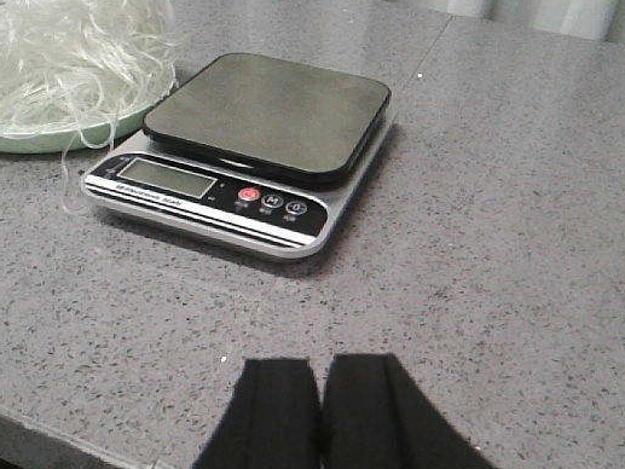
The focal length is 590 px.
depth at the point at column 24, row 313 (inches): 11.4
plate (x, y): column 7, row 139
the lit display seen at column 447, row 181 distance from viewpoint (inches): Lit display not found.
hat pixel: Can't see any hat.
